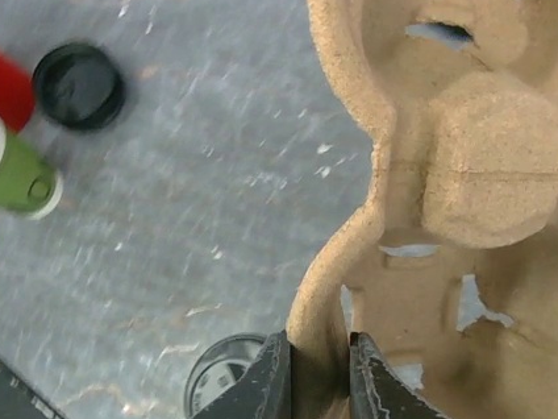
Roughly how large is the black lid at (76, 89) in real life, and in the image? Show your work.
True size ≈ 8.9 cm
Endpoints: (50, 116), (108, 58)
Size in pixels = √((108 − 50)² + (116 − 58)²) = 82 px
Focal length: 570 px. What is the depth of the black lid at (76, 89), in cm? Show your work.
Distance from the camera = focal length × true size ÷ size in pixels = 570 × 8.9 ÷ 82 = 61.9 cm
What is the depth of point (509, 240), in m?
0.134
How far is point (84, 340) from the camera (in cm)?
55.6
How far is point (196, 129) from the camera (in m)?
0.587
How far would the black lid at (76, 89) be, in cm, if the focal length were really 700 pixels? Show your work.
Distance from the camera = focal length × true size ÷ size in pixels = 700 × 8.9 ÷ 82 = 76.0 cm
